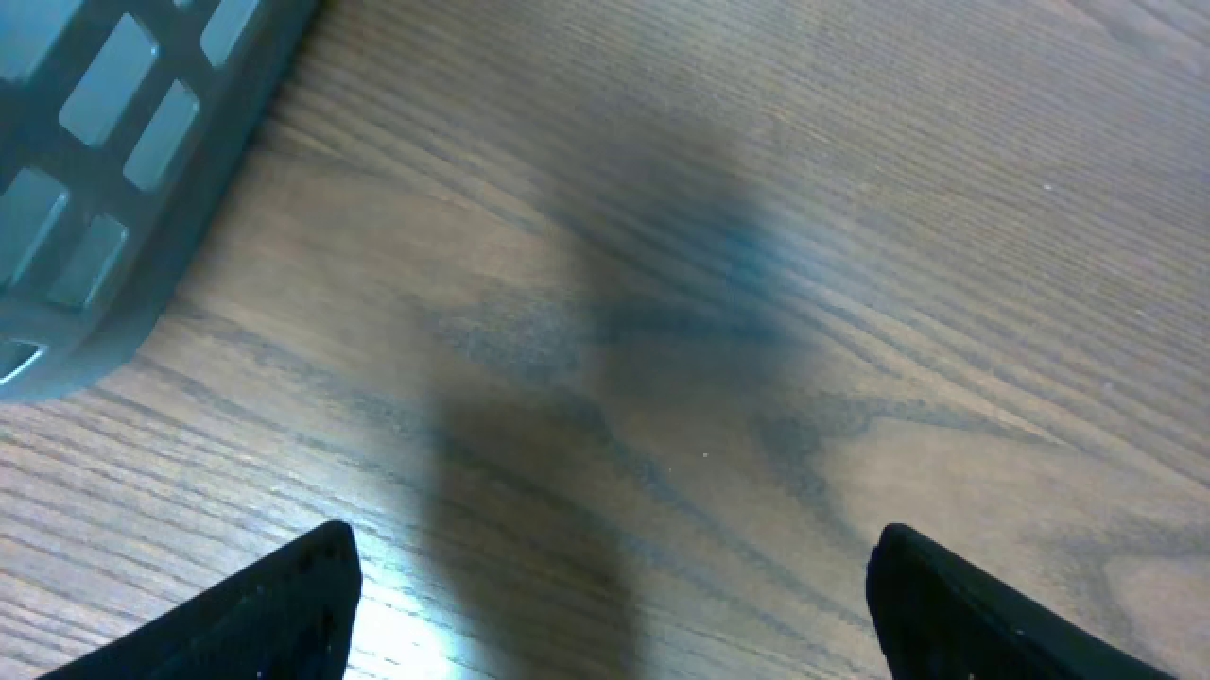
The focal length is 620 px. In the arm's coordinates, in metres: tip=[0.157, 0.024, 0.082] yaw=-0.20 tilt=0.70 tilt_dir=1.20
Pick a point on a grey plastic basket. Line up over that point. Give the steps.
Grey plastic basket: pixel (137, 76)
Where the gripper would land: (559, 523)
Error right in the picture ≈ -0.099 m
Error up in the picture ≈ 0.096 m
Picture right, in the arm's axes = (cos(yaw), sin(yaw)) = (cos(-0.20), sin(-0.20)) = (0.980, -0.199)
Picture up, in the arm's axes = (-sin(yaw), cos(yaw)) = (0.199, 0.980)
Move = error right × picture right + error up × picture up = -0.099 × (0.980, -0.199) + 0.096 × (0.199, 0.980) = (-0.078, 0.114) m
Goal = tip + move = (0.157, 0.024) + (-0.078, 0.114) = (0.079, 0.138) m
Length of the move = √((-0.078)² + 0.114²) = 0.138 m
Lined up before the move (within 0.02 m)? 0.138 ≥ 0.02, so no
